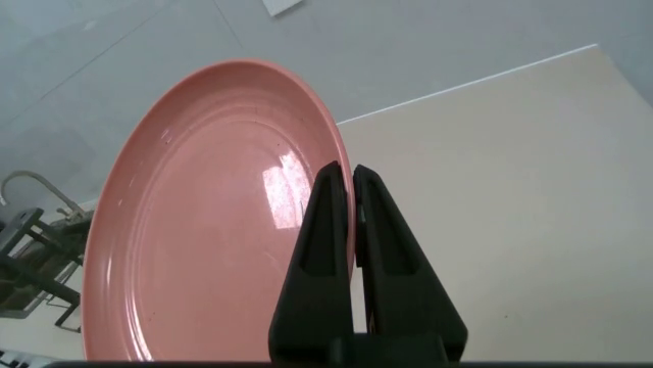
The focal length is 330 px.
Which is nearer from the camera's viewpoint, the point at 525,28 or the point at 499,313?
the point at 499,313

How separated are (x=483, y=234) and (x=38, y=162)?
1412mm

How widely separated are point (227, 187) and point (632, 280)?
0.301 m

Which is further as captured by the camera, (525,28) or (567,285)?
(525,28)

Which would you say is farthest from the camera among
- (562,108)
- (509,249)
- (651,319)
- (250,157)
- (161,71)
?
(161,71)

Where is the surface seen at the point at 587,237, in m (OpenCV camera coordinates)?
(0.231, 0.046, 0.290)

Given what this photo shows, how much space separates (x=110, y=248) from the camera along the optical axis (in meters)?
0.178

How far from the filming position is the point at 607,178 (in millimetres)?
324

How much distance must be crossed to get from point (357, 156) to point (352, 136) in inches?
3.71

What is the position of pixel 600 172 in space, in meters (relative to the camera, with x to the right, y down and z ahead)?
(0.279, -0.013, 0.333)

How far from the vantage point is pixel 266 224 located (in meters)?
0.149

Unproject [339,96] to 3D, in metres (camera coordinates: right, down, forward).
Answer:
(0.031, -0.189, 0.712)

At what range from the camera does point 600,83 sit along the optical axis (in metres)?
0.438

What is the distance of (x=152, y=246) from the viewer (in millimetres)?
175

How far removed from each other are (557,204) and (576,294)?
0.335 ft

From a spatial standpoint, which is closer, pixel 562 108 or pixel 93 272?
pixel 93 272

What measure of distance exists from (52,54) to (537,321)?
1036 millimetres

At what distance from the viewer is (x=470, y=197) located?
1.289ft

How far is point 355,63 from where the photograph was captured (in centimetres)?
64.7

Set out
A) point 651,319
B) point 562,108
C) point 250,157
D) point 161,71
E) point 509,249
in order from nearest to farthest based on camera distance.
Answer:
point 250,157
point 651,319
point 509,249
point 562,108
point 161,71

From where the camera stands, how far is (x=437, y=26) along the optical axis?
1.857ft

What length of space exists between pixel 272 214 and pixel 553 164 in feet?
1.182

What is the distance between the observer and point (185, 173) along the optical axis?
177 mm
